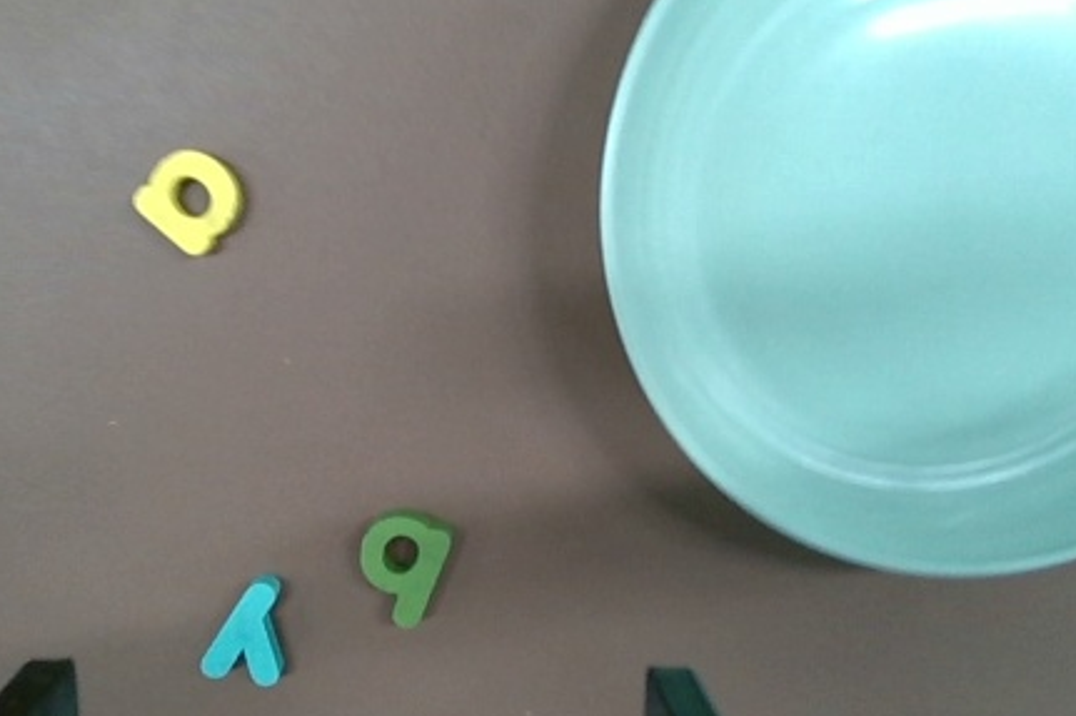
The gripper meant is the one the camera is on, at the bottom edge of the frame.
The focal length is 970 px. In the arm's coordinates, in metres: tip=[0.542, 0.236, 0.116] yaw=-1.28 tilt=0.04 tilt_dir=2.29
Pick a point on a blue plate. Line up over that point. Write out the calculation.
Blue plate: at (912, 203)
Spot straight below the gripper: (407, 486)
Offset right in the image: about 0.139 m
Offset up in the image: about 0.082 m
Image right, in the arm's axes = (cos(yaw), sin(yaw)) = (cos(-1.28), sin(-1.28)) = (0.287, -0.958)
Image up, in the arm's axes = (-sin(yaw), cos(yaw)) = (0.958, 0.287)
Move = offset right * image right + offset up * image up = 0.139 * (0.287, -0.958) + 0.082 * (0.958, 0.287) = (0.118, -0.110) m
Goal = tip + move = (0.542, 0.236) + (0.118, -0.110) = (0.660, 0.126) m
Length of the move = sqrt(0.118^2 + (-0.110)^2) = 0.161 m
Already lined up (within 0.02 m)? 0.161 >= 0.02, so no
